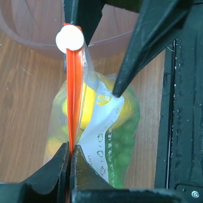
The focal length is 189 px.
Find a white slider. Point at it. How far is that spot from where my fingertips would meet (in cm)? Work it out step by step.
Where the fingertips would meet: pixel (72, 148), depth ≈ 14.8 cm
White slider: pixel (70, 39), depth ≈ 11.5 cm
Forward = object depth − fingertip depth = 11.5 − 14.8 = -3.3 cm
Right of the fingertips ≈ 0.1 cm
Down from the fingertips ≈ -7.2 cm
Straight-line distance = √(forward² + right² + down²) = √((-3.3)² + 0.1² + (-7.2)²) = 7.9 cm
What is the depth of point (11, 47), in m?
0.512
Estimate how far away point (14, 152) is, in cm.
45.3
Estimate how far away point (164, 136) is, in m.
0.400
